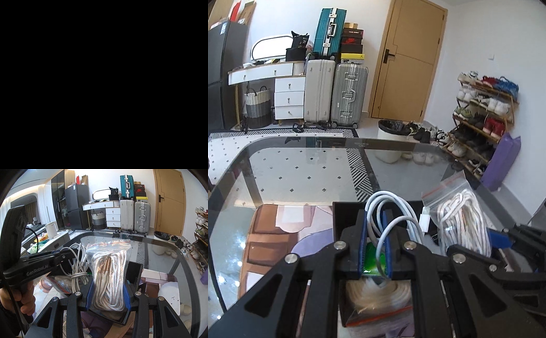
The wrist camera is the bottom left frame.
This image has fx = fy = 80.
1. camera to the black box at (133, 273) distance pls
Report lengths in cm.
~16.9 centimetres
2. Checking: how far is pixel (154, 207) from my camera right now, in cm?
~146.4 centimetres
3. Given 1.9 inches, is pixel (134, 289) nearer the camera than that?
no
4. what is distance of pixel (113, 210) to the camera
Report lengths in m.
~1.564 metres
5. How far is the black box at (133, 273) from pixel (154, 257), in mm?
~205 millimetres
